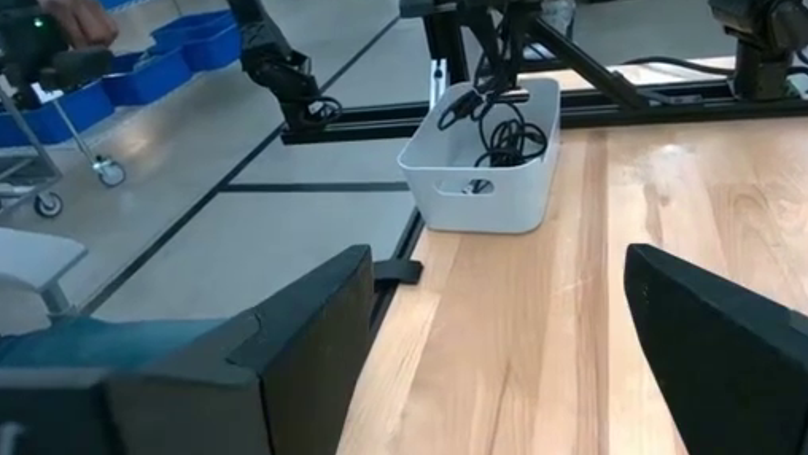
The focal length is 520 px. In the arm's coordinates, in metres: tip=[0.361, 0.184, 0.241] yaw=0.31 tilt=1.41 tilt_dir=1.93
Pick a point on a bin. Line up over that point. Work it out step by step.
Bin: pixel (484, 182)
Where the gripper would land: below the picture
Offset right in the picture ≈ -0.020 m
Offset up in the picture ≈ 0.328 m
Picture right, in the arm's axes = (cos(yaw), sin(yaw)) = (cos(0.31), sin(0.31)) = (0.952, 0.305)
Picture up, in the arm's axes = (-sin(yaw), cos(yaw)) = (-0.305, 0.952)
Move = offset right · picture right + offset up · picture up = -0.020 · (0.952, 0.305) + 0.328 · (-0.305, 0.952) = (-0.119, 0.306) m
Target = tip + move = (0.361, 0.184) + (-0.119, 0.306) = (0.242, 0.490) m
Length of the move = √((-0.119)² + 0.306²) = 0.328 m
Lined up to begin with (within 0.02 m)? 0.328 ≥ 0.02, so no
